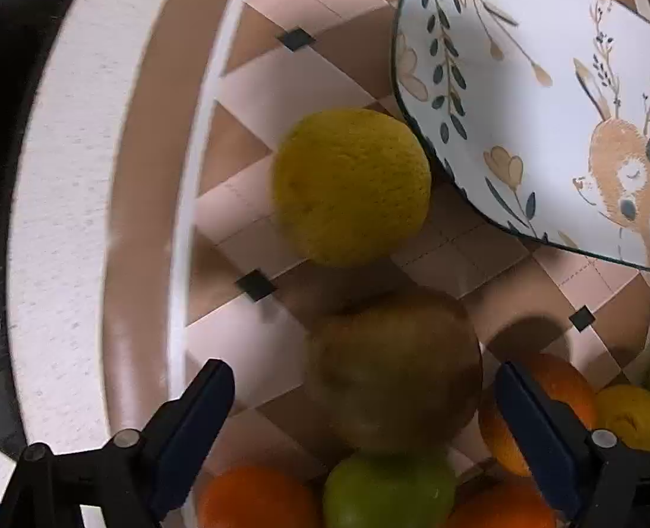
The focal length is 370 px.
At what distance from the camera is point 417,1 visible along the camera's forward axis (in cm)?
12.6

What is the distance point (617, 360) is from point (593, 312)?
0.133 feet

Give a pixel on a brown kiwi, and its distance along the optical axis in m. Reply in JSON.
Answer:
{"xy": [396, 369], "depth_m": 0.107}

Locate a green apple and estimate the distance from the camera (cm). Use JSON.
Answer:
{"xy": [387, 503], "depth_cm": 12.1}

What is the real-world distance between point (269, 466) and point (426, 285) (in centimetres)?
12.2

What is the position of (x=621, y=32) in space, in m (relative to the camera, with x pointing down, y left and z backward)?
(-0.141, -0.172, -0.129)

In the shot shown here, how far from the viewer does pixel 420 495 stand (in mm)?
123

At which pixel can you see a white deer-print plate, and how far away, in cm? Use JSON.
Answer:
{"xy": [568, 96], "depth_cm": 14.3}

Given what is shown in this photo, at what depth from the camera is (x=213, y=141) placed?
0.521 ft

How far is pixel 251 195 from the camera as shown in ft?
0.52

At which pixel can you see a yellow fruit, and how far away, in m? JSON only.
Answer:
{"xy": [352, 185], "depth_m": 0.106}

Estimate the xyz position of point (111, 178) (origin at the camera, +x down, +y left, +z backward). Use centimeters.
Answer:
(-4.3, 11.1, -16.1)

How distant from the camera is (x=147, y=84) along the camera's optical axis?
158 millimetres

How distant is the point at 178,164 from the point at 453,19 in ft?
0.49

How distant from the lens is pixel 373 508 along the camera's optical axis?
0.396 feet

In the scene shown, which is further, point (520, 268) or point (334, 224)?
point (520, 268)

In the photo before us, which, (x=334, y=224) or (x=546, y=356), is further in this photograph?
(x=546, y=356)

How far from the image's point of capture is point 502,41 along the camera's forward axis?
142 mm

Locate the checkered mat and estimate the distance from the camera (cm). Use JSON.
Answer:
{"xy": [301, 37], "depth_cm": 15.4}

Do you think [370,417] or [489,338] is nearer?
[370,417]

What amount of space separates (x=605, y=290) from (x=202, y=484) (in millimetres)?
247

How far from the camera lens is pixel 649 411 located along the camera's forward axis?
0.12 meters
